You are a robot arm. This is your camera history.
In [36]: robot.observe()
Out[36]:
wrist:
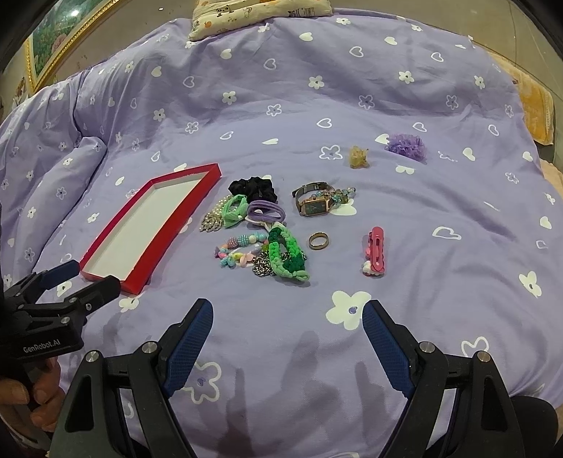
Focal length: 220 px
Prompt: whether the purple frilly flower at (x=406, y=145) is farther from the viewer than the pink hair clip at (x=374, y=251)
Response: Yes.

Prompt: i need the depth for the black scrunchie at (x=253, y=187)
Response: Approx. 12.3 inches.

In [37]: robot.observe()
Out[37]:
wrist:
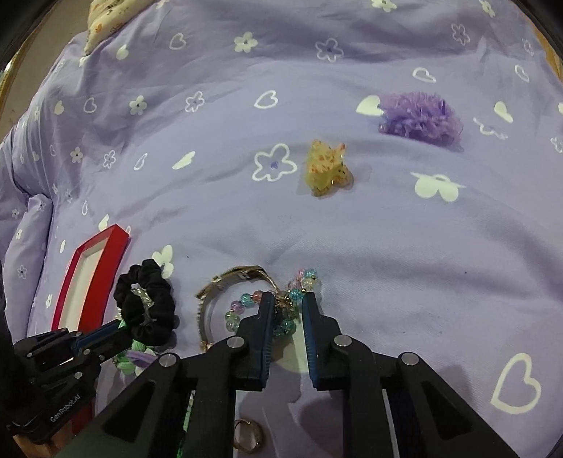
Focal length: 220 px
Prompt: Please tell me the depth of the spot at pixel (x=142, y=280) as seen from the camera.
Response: Approx. 6.3 inches.

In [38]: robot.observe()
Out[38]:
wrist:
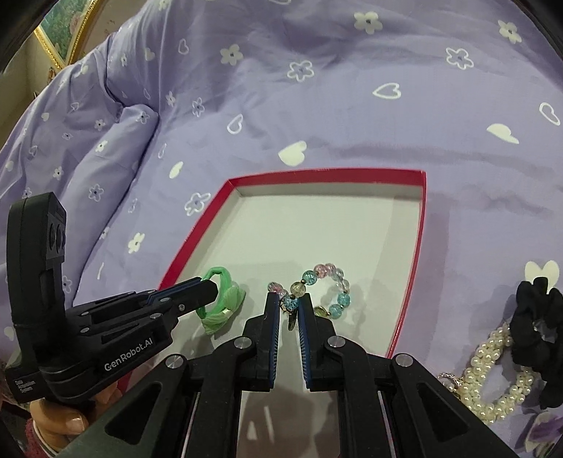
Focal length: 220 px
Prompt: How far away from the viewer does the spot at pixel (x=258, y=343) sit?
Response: Approx. 3.1 inches.

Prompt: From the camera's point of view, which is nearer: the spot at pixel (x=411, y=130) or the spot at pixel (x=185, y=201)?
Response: The spot at pixel (x=411, y=130).

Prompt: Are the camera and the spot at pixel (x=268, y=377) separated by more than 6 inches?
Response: No.

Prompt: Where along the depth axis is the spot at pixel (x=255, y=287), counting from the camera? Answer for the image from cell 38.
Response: Approx. 7.0 inches.

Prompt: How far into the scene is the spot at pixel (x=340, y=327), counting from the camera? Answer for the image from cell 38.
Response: Approx. 5.0 inches.

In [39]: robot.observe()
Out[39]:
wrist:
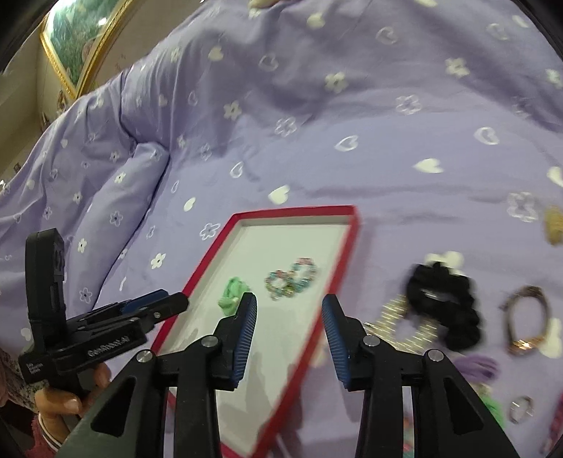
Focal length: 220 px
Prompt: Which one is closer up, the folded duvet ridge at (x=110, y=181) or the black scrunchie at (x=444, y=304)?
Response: The black scrunchie.

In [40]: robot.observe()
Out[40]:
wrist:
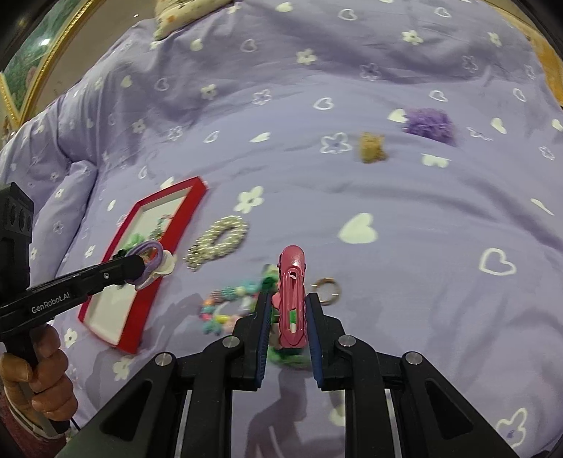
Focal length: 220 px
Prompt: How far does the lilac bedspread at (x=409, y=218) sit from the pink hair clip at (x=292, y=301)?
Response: Approx. 5.7 inches.

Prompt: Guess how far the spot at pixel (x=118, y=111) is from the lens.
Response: Approx. 18.6 inches.

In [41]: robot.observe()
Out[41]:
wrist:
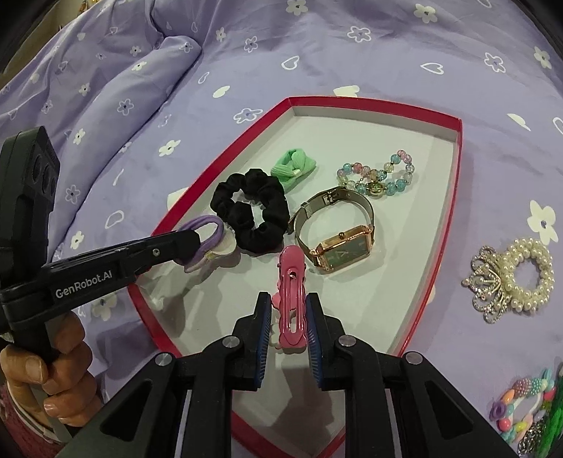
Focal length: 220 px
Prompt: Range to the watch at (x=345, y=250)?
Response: Approx. 5.0 inches.

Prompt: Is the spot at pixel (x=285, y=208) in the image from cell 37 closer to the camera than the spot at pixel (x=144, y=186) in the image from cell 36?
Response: Yes.

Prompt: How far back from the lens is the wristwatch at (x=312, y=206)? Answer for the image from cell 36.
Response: Approx. 11.4 inches.

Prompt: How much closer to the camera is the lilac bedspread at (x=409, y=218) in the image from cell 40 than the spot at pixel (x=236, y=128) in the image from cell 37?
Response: 3.1 inches.

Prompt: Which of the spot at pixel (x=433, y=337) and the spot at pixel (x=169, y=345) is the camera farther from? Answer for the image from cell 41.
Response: The spot at pixel (x=169, y=345).

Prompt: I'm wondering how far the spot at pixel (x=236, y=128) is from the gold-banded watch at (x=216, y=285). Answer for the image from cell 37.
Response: Approx. 8.2 inches.

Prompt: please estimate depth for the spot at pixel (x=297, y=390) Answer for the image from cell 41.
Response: Approx. 4.0 inches.

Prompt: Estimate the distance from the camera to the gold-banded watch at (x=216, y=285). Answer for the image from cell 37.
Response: Approx. 5.9 inches.

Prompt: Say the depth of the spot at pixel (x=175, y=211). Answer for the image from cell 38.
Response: Approx. 12.1 inches.

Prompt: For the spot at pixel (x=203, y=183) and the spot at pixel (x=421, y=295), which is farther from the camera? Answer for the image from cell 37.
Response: The spot at pixel (x=203, y=183).

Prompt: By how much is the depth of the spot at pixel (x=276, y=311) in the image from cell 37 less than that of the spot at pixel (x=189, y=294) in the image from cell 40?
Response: 4.2 inches.

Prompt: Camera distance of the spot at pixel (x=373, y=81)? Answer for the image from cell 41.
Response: Approx. 9.6 inches.

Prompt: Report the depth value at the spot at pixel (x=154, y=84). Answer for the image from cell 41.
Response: Approx. 16.9 inches.

